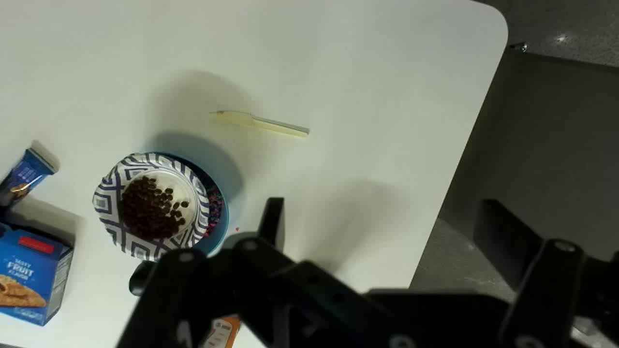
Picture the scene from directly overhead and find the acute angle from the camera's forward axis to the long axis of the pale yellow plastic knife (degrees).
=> 84
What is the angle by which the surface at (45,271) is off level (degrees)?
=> 7
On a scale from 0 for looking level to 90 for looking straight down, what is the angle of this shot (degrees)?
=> 71
